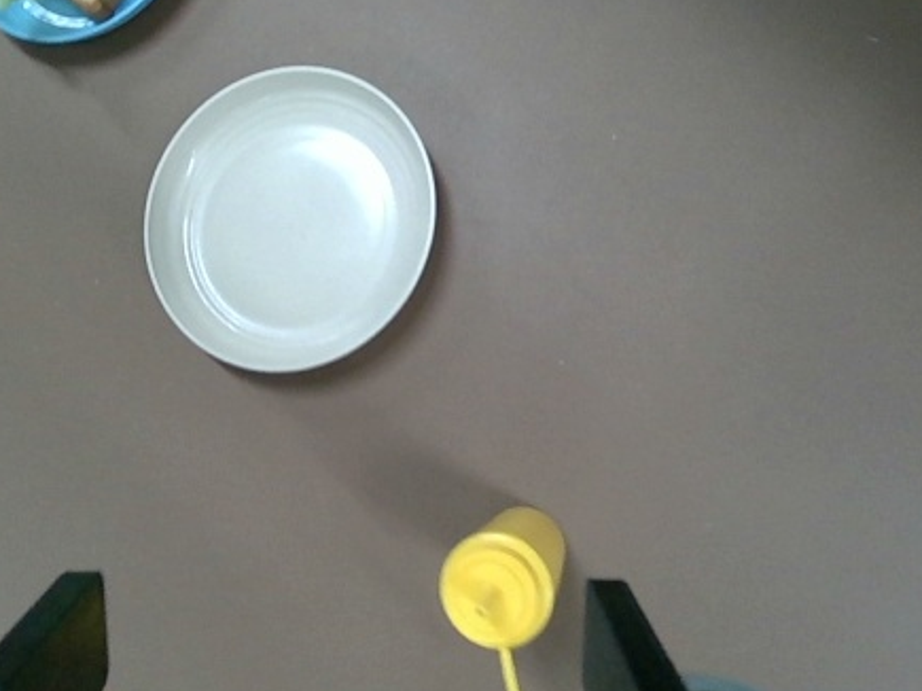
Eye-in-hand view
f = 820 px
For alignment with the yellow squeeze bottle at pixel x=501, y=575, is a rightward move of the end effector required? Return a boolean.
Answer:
True
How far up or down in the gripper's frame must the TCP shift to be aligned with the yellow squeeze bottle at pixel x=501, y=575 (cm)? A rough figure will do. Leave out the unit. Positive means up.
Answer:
-7
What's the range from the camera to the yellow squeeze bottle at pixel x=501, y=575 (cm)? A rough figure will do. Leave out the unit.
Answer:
34
